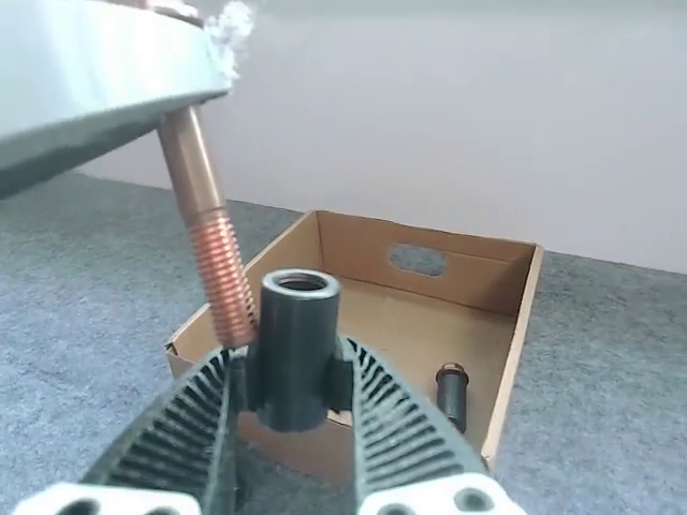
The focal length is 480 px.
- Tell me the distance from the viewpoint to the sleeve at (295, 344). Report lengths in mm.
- 111mm
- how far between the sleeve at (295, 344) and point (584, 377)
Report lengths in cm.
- 27cm
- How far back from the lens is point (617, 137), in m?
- 0.38m
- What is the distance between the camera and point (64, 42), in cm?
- 6cm
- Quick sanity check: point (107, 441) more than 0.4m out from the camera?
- No
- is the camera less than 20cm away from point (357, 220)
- No
